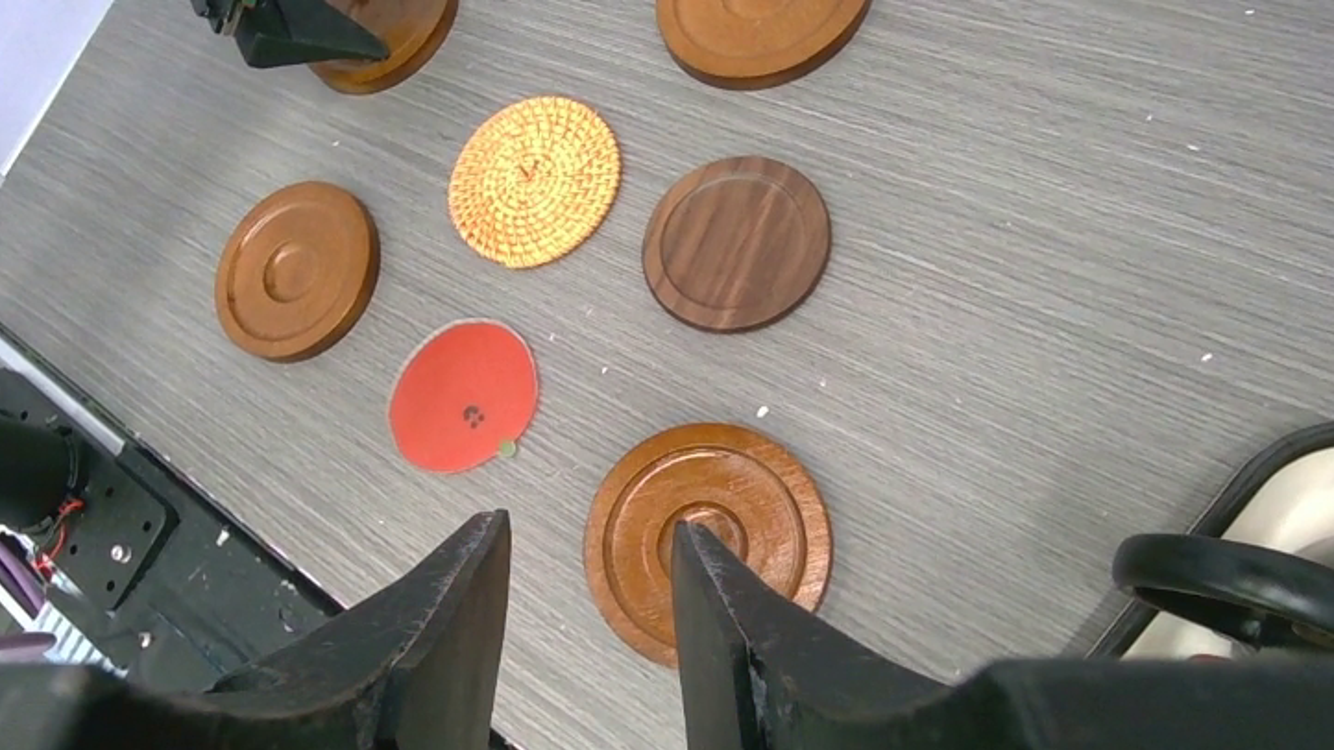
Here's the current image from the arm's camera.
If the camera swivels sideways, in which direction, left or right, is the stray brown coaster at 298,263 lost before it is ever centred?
right
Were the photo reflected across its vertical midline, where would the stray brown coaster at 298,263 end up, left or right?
right
